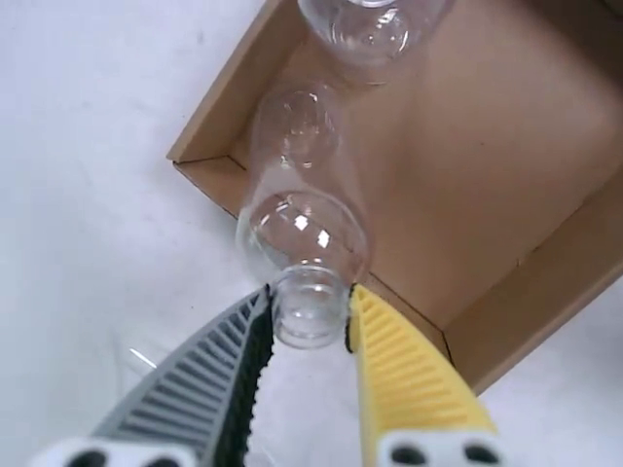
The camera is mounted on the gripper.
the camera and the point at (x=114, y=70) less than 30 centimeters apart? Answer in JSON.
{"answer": true}
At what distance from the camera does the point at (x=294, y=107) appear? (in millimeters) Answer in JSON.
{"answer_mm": 200}
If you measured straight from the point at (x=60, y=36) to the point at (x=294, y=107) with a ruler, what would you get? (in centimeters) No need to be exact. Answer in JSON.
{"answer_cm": 13}
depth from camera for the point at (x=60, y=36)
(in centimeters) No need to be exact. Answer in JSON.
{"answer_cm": 23}
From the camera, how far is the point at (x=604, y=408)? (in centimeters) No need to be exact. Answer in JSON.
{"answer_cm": 23}
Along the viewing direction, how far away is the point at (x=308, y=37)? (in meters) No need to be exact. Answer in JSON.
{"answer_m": 0.21}
